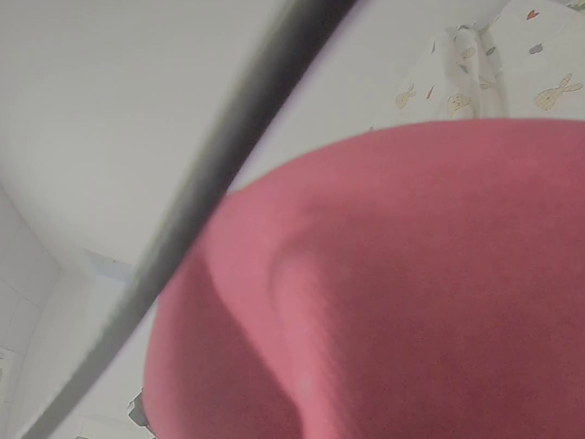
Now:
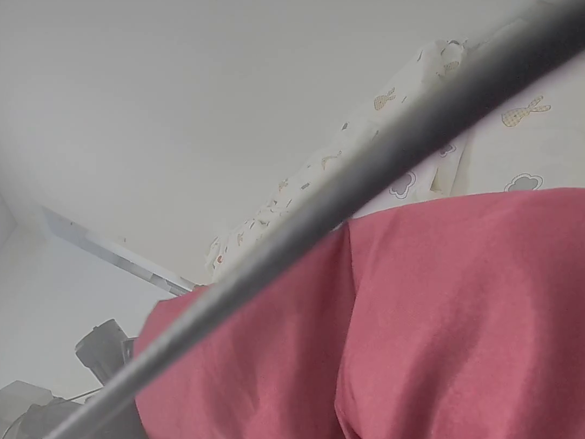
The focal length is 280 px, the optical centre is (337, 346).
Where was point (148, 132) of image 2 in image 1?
[175, 166]
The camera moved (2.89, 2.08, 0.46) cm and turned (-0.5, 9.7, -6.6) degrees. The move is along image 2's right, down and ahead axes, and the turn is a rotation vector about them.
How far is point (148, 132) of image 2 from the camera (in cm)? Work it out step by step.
Same point in image 1: (175, 166)
Lens distortion: too large to triangulate
Depth by eye ≈ 96.3 cm
